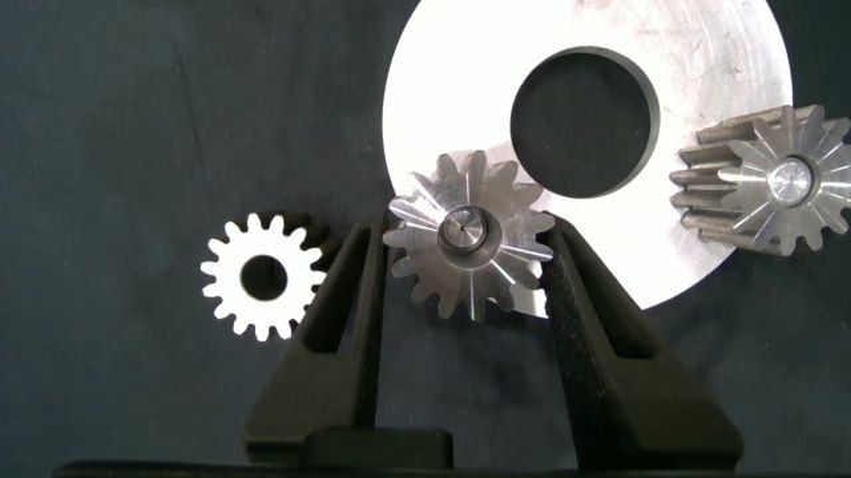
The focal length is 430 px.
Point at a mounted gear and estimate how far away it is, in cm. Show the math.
Pixel: (766, 178)
Opposite edges: (760, 113), (760, 250)
Apparent span = 250 − 113 = 137 px
True span ≈ 4.2 cm
Distance = focal length × true span ÷ apparent span = 430 × 4.2 ÷ 137 = 13.2 cm
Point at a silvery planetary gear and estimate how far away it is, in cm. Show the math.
Pixel: (466, 237)
Opposite edges: (465, 302), (472, 153)
Apparent span = √((472 − 465)² + (302 − 153)²) = 149 px
True span ≈ 3.7 cm
Distance = focal length × true span ÷ apparent span = 430 × 3.7 ÷ 149 = 10.7 cm
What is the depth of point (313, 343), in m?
0.082
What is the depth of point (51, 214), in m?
0.163
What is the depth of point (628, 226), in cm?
15.3
